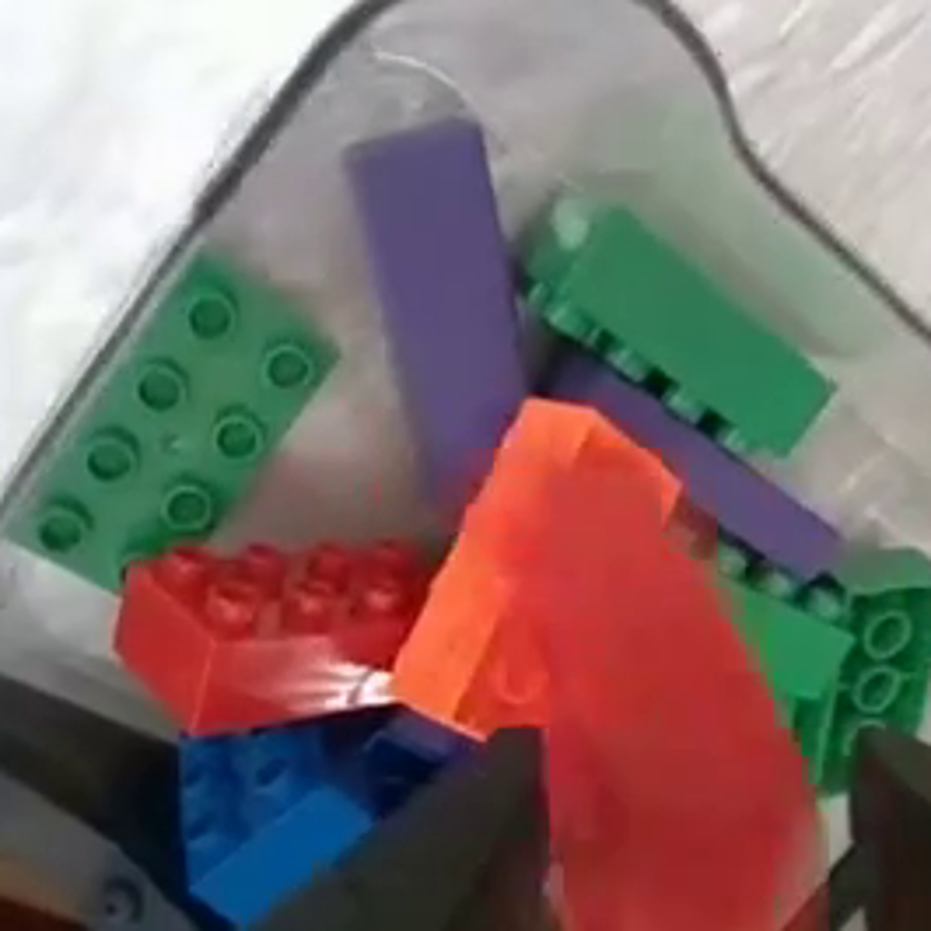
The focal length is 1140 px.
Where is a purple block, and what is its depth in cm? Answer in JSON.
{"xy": [421, 187], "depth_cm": 20.8}
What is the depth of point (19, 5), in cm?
19.1
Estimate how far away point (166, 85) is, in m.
0.203
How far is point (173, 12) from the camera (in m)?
0.199
